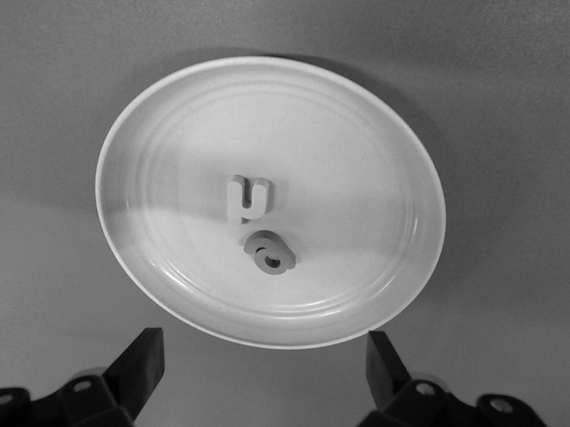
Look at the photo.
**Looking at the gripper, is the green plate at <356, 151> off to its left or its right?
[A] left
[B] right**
B

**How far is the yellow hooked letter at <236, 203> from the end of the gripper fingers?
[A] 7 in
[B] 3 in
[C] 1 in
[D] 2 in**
B

